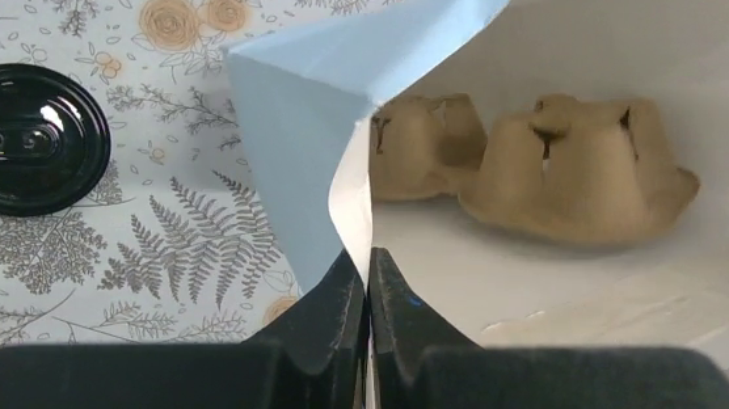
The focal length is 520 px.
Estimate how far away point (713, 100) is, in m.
0.242
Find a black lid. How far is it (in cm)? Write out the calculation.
Position in the image: (37, 146)
Edges: (37, 67), (37, 214)
Apparent span = 214 - 67 = 147 px
Physical span ~ 8.7 cm
Depth = focal length * physical span / apparent span = 520 * 8.7 / 147 = 30.8 cm
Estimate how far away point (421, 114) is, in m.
0.307
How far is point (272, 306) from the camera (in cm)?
39.8
